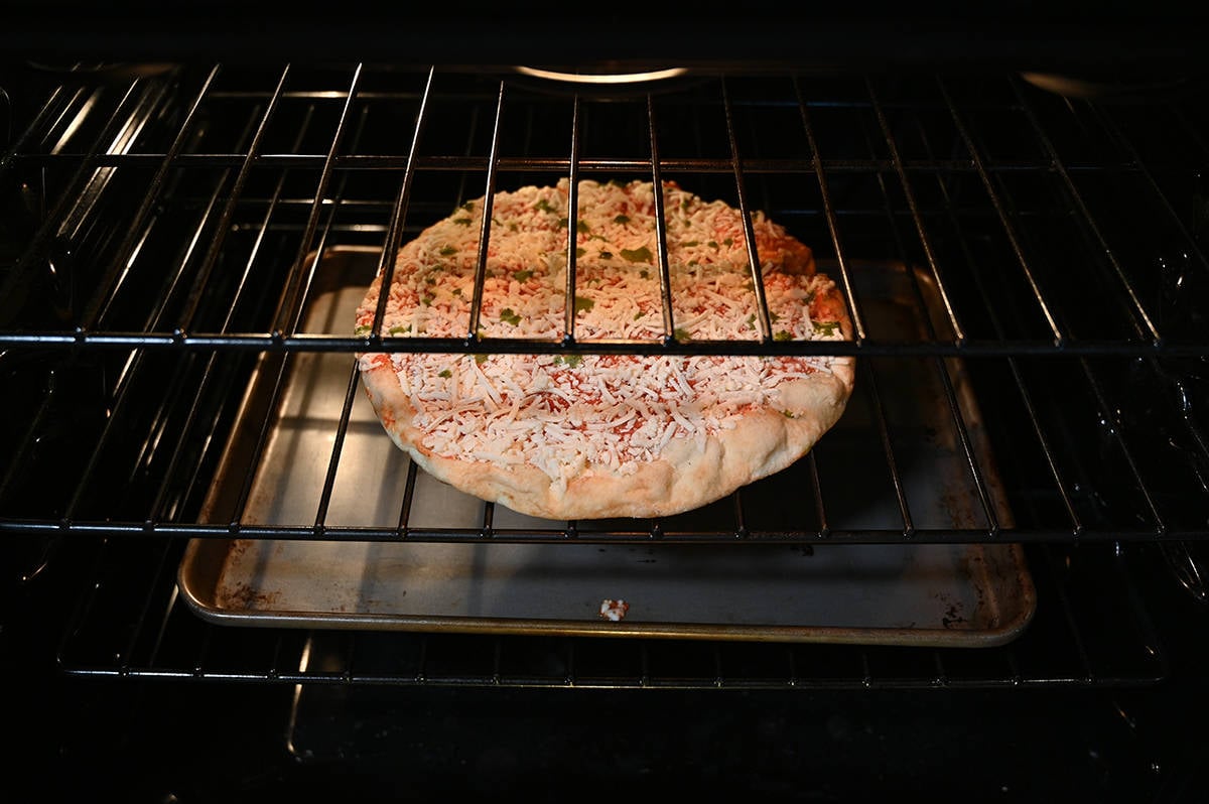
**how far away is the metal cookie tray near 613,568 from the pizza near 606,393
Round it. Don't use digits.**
eleven centimetres

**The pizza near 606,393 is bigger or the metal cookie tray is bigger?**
the metal cookie tray

